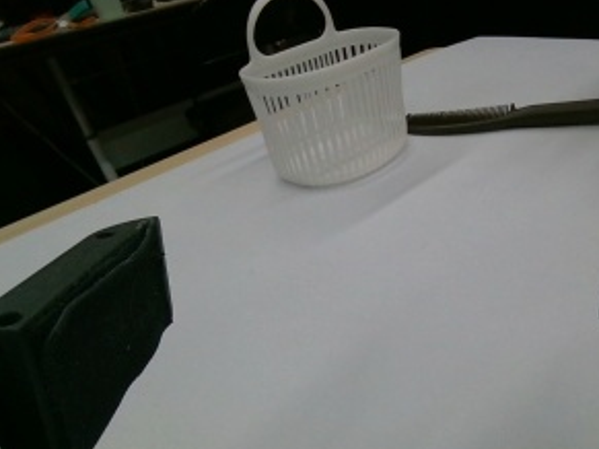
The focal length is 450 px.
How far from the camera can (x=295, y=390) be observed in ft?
0.684

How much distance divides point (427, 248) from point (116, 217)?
0.280m

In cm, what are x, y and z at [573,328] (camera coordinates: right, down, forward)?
(12.9, 4.9, 19.5)

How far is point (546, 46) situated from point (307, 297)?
1.791 feet

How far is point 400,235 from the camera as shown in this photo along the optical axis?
0.291 meters

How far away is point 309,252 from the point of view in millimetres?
299

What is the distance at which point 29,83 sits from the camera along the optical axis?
5.059ft

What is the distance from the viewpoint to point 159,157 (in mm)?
1754

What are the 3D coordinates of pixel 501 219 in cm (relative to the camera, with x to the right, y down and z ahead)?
(13.2, -0.3, 27.8)

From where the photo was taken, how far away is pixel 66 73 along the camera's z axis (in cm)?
150.5

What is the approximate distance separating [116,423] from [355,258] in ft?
0.505

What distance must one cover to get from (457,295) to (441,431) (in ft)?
0.263

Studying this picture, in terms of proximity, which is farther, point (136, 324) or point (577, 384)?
point (577, 384)

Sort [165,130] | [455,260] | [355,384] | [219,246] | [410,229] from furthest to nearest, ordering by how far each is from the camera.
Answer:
[165,130]
[219,246]
[410,229]
[455,260]
[355,384]

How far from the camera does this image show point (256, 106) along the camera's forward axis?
351mm

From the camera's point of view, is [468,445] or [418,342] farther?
[418,342]

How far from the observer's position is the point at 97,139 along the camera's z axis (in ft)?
5.225
